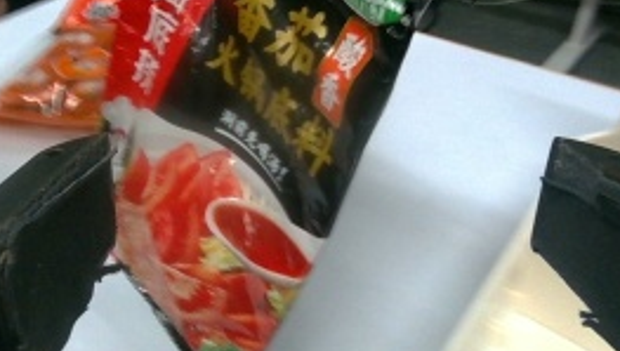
The surface at (177,116) is how far from the camera, in cm? Round it. Write numbers in words.

twenty-one centimetres

how about the surface at (243,312), is it farther than 40 centimetres from the camera

no

Camera distance of the surface at (493,147), in cm? Round it. Write numbers in words.

thirty-eight centimetres

How far into the scene is the surface at (519,12), counting from the camera, in cm? Round it. Write numbers in words.

one hundred eighty-eight centimetres

How far from the camera would you say the surface at (350,220) is, in cm? Round it. Write numbers in words.

thirty-three centimetres

Which one is farther, camera-wise: the surface at (373,222) or the surface at (592,45)?

the surface at (592,45)

